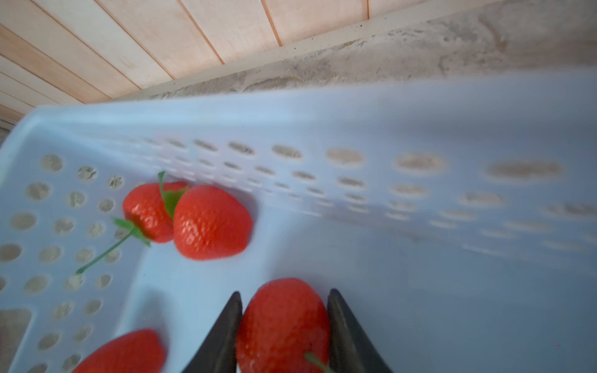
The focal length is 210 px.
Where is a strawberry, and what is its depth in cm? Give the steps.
Location: (284, 324)
Edge pixels: (240, 325), (329, 325)
Size in the image = 329 - 240 = 89 px
Real size ≈ 3.4 cm
Depth = focal length × real size / size in the image = 210 × 3.4 / 89 = 8.0 cm
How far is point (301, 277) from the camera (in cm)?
10.9
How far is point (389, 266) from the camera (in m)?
0.094
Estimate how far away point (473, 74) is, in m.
0.109
